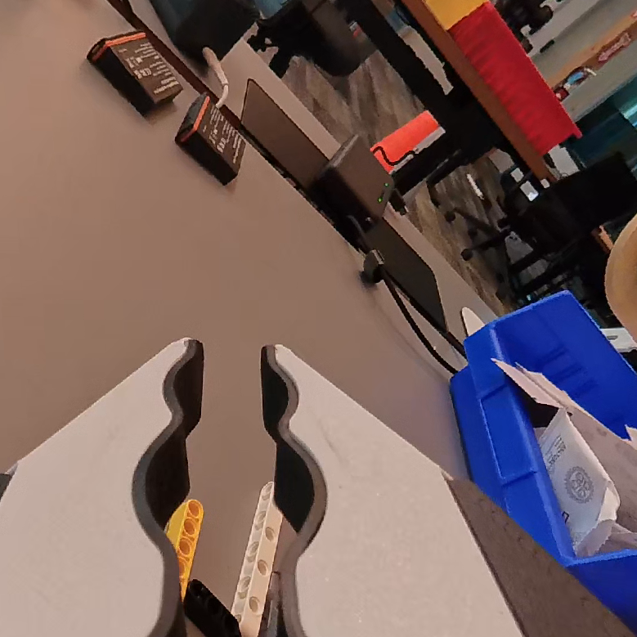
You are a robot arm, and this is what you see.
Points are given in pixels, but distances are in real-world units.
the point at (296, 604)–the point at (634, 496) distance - 409mm
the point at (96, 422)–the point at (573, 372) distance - 485mm
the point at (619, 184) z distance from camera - 4222mm
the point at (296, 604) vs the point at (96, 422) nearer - The point at (296, 604)
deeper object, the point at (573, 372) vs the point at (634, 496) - The point at (573, 372)
